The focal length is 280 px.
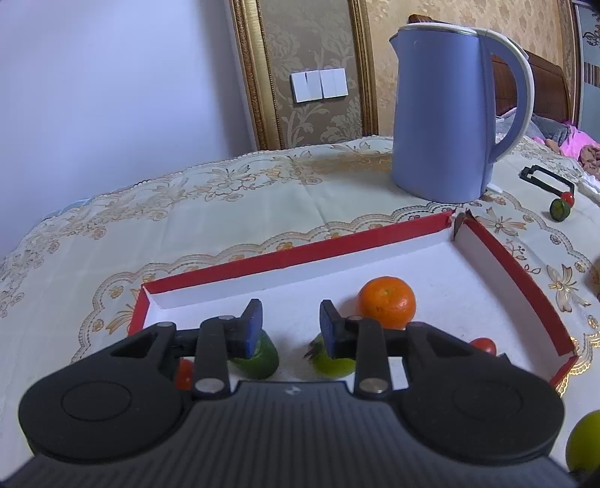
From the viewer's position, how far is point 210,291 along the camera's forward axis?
238 millimetres

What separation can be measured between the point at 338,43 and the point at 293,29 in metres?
0.14

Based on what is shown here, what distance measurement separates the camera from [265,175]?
452 mm

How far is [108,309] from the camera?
247mm

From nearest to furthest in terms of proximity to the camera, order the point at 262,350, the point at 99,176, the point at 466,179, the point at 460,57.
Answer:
the point at 262,350
the point at 460,57
the point at 466,179
the point at 99,176

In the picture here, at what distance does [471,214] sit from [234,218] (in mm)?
279

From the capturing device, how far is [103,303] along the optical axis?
0.835ft

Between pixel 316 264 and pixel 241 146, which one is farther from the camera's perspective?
pixel 241 146

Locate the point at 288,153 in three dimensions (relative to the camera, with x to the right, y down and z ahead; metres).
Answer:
(-0.008, -0.163, 0.528)

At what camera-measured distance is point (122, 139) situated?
0.69 m

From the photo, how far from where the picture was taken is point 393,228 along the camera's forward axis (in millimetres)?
242

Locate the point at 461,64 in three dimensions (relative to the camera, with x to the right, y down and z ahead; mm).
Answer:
(191, -196, 227)

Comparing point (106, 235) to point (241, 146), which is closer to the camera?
point (106, 235)

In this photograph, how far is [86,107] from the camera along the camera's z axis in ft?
1.94

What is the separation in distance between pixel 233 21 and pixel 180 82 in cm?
23.7

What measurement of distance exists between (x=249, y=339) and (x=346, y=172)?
37.2 centimetres

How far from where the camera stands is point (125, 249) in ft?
1.10

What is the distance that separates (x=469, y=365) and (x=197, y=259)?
284mm

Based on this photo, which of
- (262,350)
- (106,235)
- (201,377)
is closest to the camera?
(201,377)

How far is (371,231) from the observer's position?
0.24 meters

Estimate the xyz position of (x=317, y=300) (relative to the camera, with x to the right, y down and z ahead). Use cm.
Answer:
(2.1, 5.2, 22.7)

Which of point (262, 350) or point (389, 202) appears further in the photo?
point (389, 202)

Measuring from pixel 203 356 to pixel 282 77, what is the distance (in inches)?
30.52
